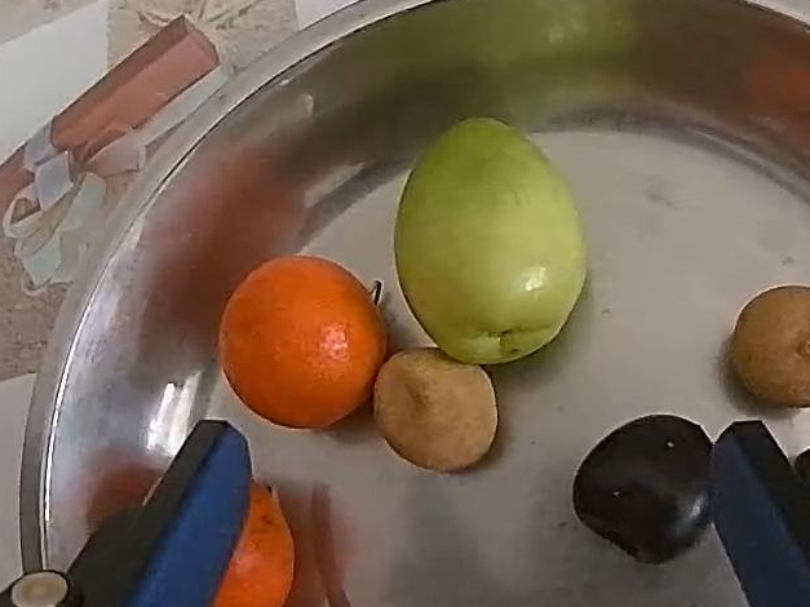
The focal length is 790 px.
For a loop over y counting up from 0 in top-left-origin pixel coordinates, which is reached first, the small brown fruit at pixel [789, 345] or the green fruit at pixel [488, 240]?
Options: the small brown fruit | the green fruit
the green fruit
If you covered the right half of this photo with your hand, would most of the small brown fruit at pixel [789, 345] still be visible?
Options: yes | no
no
